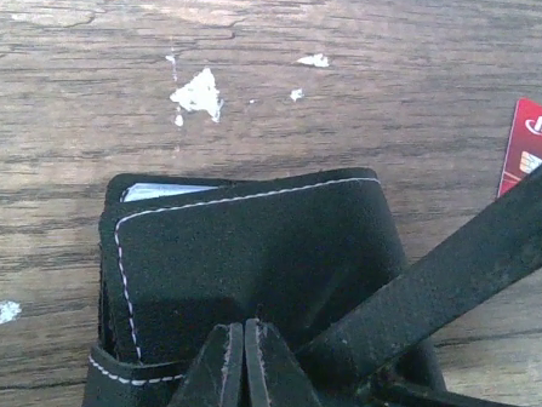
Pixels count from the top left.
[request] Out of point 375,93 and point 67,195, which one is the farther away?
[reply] It's point 375,93.
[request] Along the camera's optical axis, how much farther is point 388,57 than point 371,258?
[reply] It's 4.0 centimetres farther away.
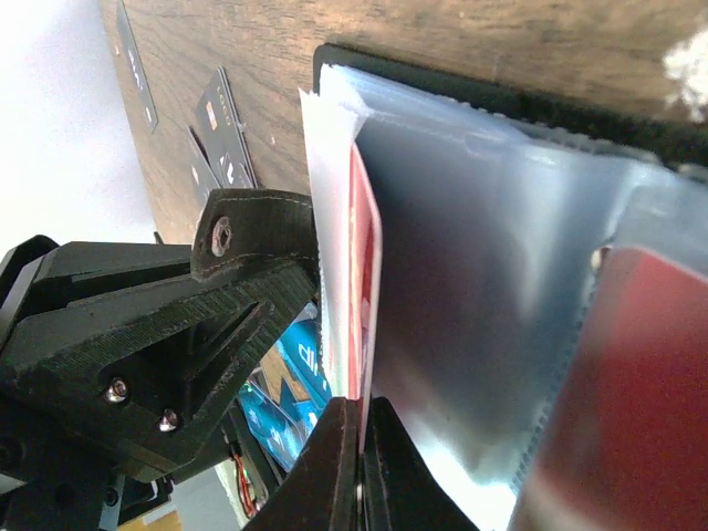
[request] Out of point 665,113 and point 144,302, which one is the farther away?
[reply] It's point 144,302.
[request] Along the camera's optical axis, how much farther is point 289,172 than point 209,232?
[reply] It's 3.4 centimetres farther away.
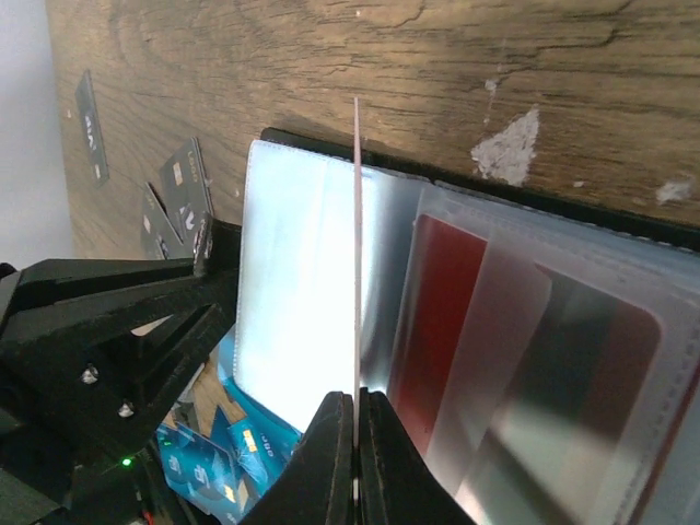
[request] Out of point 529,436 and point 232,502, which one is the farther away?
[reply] It's point 232,502.
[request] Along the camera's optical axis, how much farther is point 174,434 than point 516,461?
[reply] It's 22.1 centimetres farther away.
